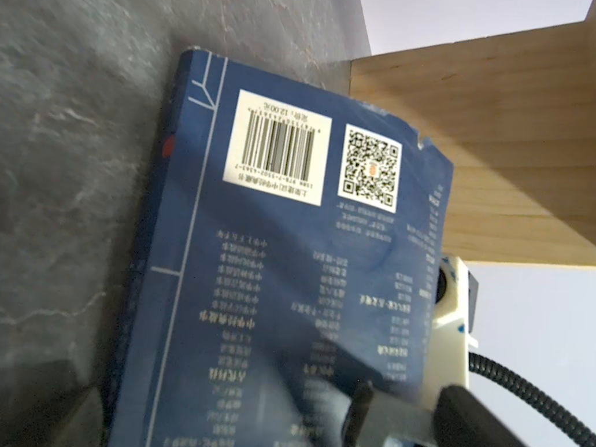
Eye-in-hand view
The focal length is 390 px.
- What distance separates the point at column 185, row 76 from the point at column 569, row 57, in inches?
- Approximately 13.6 in.
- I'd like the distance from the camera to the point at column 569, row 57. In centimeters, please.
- Estimated at 33.3 cm.
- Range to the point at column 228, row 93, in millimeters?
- Its depth is about 123 mm.
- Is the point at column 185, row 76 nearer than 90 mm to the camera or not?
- No.
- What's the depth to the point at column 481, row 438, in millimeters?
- Maybe 84 mm.
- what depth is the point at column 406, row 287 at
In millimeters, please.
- About 147 mm from the camera.
